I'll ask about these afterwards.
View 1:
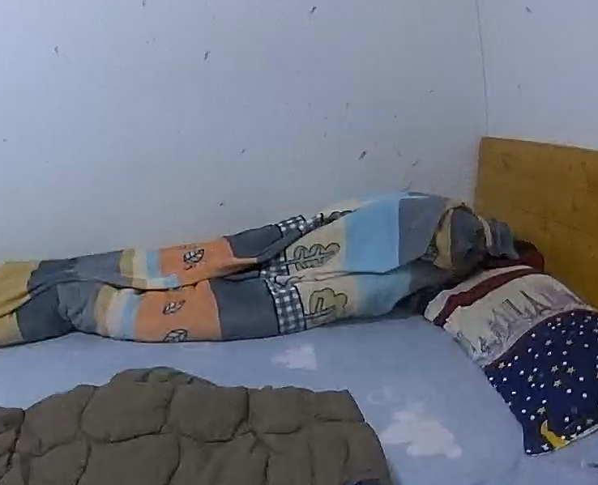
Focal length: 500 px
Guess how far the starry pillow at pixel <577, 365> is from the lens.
around 0.71 m
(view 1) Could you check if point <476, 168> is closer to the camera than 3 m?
yes
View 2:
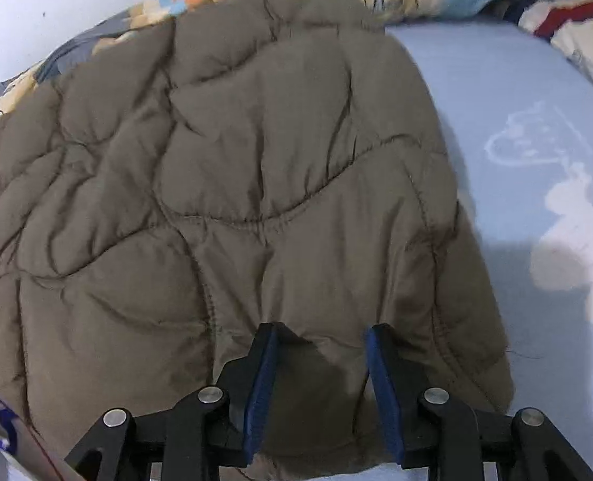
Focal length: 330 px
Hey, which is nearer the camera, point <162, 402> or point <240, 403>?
point <240, 403>
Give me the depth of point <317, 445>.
around 0.10 m
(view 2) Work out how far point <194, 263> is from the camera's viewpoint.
around 0.12 m
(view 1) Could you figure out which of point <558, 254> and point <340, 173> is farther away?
point <340, 173>
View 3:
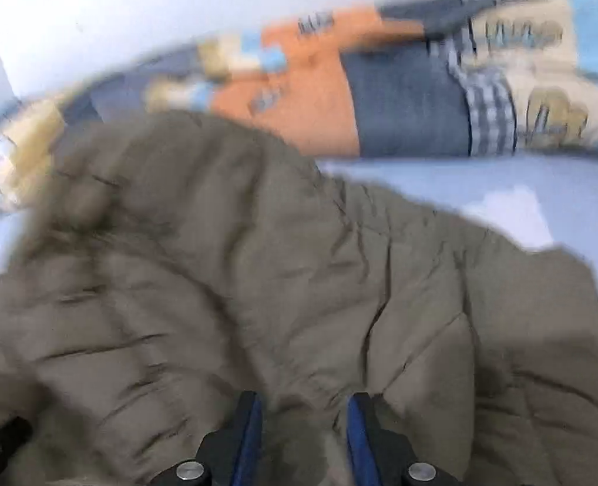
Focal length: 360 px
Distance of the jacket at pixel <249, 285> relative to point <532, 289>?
around 0.14 m
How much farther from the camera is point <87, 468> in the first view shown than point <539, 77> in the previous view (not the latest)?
0.15 m
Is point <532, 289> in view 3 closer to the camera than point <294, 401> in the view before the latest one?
no
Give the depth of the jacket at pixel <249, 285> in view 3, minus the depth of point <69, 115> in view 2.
-0.03 m
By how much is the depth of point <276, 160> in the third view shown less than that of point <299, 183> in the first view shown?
1.32 m
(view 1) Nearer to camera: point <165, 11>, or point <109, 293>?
point <109, 293>
